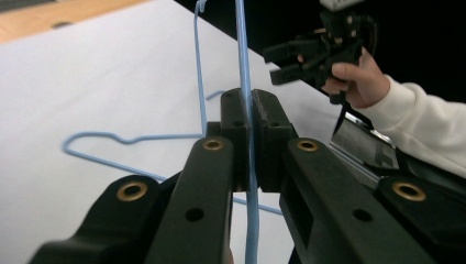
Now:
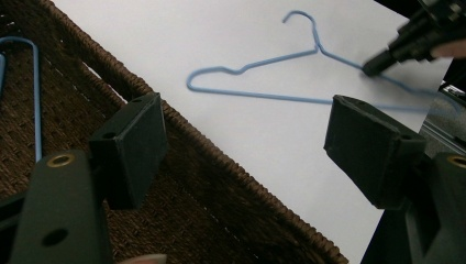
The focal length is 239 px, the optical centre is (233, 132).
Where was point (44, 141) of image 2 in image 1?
out of view
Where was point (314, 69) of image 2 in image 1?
hidden
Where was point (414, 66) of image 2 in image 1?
[309, 129]
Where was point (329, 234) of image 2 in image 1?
out of view
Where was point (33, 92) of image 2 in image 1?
out of view
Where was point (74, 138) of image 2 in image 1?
out of view
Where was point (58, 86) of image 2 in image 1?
out of view
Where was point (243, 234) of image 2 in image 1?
out of view
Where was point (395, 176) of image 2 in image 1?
on the gripper
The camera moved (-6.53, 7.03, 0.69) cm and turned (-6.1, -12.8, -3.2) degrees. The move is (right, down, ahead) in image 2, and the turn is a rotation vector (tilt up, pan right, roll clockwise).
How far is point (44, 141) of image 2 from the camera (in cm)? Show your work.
In image 1: out of view, so can't triangulate
Depth ≈ 22.7 cm
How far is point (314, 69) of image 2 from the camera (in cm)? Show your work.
In image 1: hidden, so can't triangulate
Depth ≈ 35.0 cm
